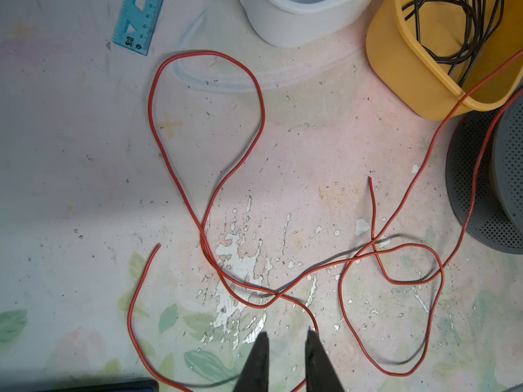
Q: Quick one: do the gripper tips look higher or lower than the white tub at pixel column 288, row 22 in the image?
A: Lower
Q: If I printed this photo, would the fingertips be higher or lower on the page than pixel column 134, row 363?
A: Higher
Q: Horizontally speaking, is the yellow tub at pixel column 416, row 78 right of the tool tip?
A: Yes
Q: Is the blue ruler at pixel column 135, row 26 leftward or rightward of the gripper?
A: Left
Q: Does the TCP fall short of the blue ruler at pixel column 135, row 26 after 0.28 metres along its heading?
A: No
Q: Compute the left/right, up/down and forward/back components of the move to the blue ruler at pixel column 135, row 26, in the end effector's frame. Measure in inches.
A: Left: 6 inches, up: 6 inches, forward: 8 inches
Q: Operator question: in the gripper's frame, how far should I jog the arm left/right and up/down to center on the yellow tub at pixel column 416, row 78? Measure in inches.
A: Right: 5 inches, up: 4 inches
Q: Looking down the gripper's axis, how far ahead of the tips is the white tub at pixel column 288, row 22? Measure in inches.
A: 8 inches
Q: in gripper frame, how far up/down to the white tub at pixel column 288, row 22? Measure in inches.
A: Up: 6 inches
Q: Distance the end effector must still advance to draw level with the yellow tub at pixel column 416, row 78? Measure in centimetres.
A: 19 centimetres
